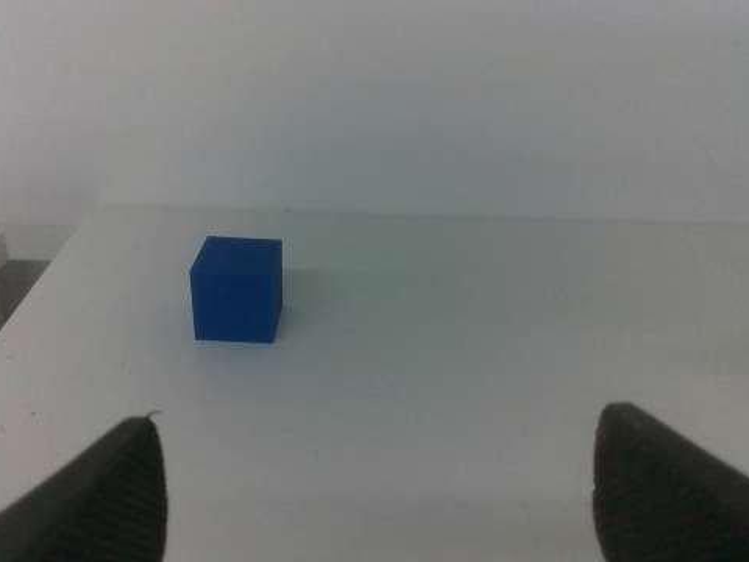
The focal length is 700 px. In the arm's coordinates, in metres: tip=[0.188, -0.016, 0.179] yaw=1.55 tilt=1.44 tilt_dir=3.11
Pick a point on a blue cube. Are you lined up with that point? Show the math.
Blue cube: pixel (234, 289)
Spot straight below the gripper: below the image
Offset right in the image: about -0.070 m
Offset up in the image: about 0.291 m
Image right, in the arm's axes = (cos(yaw), sin(yaw)) = (cos(1.55), sin(1.55)) = (0.021, 1.000)
Image up, in the arm's axes = (-sin(yaw), cos(yaw)) = (-1.000, 0.021)
Move = offset right * image right + offset up * image up = -0.070 * (0.021, 1.000) + 0.291 * (-1.000, 0.021) = (-0.292, -0.064) m
New position = tip + move = (0.188, -0.016) + (-0.292, -0.064) = (-0.104, -0.080) m
Distance to move = sqrt((-0.292)^2 + (-0.064)^2) = 0.299 m
Lined up (within 0.02 m)? 0.299 >= 0.02, so no
